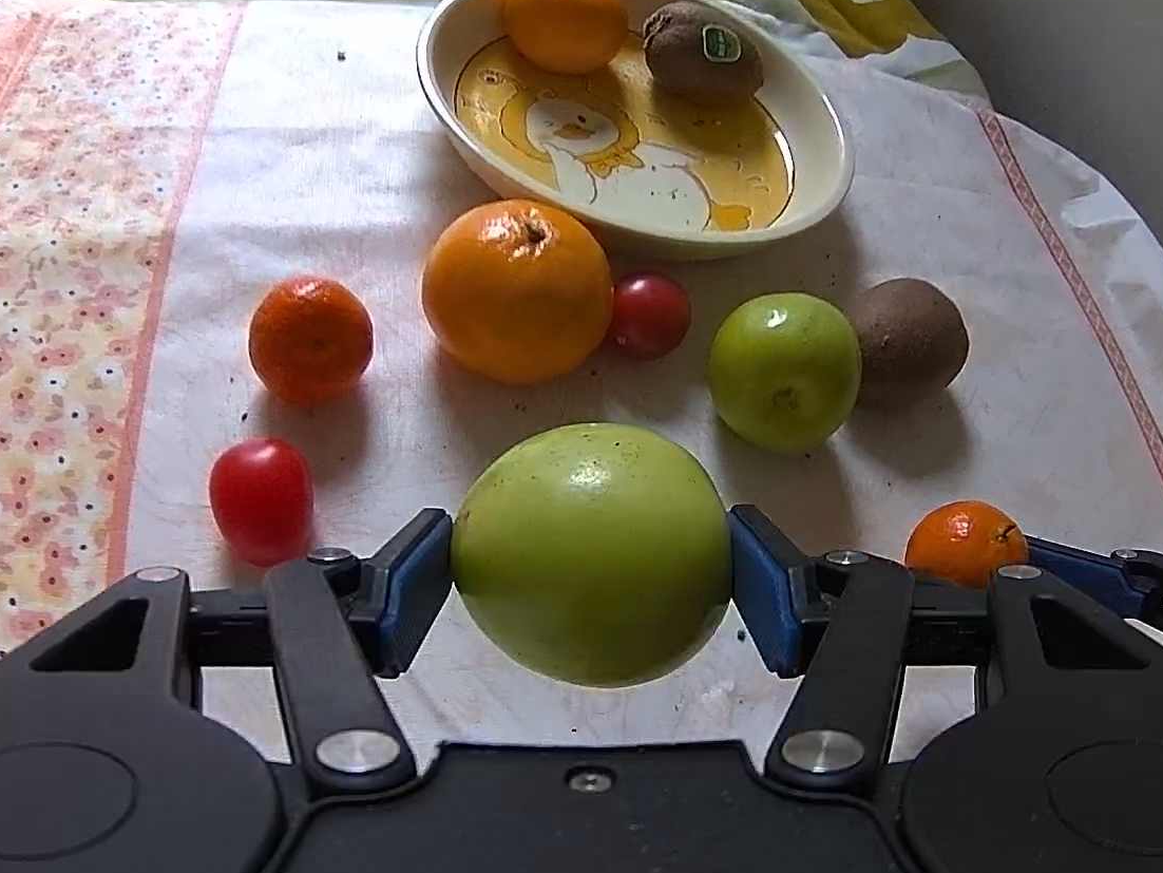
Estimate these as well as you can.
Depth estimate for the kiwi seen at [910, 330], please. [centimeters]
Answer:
~27.8 cm
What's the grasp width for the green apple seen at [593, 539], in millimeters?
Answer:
~47 mm
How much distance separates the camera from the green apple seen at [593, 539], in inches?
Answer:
~4.8 in
